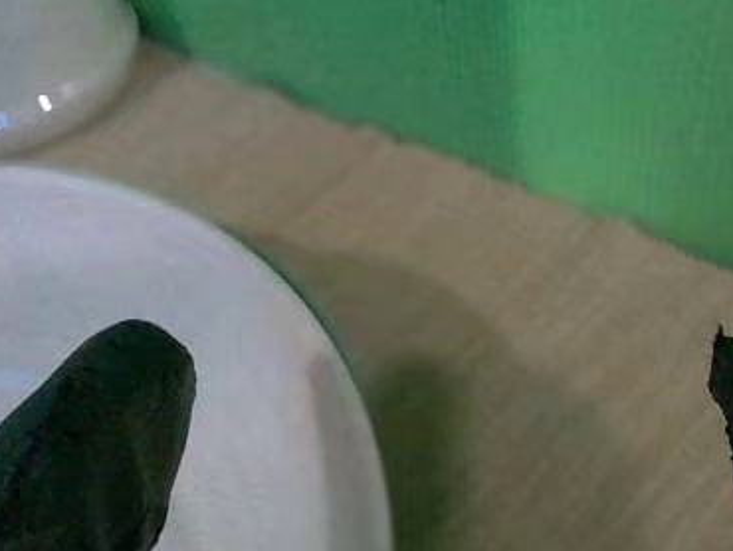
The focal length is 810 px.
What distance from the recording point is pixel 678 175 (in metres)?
0.20

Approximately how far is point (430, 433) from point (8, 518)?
0.475 feet

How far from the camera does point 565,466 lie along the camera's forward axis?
187 millimetres

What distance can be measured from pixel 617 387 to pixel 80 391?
0.501 feet

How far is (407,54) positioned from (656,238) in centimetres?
9.1

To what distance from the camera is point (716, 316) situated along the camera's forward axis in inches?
8.20

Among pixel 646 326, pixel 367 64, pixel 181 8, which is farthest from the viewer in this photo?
pixel 181 8

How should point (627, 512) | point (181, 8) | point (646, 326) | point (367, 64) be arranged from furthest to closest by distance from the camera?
1. point (181, 8)
2. point (367, 64)
3. point (646, 326)
4. point (627, 512)

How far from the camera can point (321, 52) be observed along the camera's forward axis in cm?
26.7

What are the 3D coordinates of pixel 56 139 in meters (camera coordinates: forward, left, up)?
(0.317, 0.120, 0.052)

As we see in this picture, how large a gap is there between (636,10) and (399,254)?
0.326 feet

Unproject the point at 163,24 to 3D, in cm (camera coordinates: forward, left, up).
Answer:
(32.5, 8.1, 10.0)

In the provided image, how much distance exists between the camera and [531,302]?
22.5 centimetres

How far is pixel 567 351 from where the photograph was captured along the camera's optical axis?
211 mm

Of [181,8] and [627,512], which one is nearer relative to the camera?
[627,512]

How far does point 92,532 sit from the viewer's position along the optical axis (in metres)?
0.07

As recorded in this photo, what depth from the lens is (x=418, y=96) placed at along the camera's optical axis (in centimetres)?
24.7

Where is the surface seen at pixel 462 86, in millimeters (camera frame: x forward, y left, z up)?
(233, -28, 55)

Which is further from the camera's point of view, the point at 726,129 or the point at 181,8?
the point at 181,8

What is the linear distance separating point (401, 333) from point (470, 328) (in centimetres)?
2.0

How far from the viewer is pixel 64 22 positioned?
0.967 feet

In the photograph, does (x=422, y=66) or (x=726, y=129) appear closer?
(x=726, y=129)

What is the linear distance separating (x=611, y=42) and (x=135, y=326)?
142 millimetres
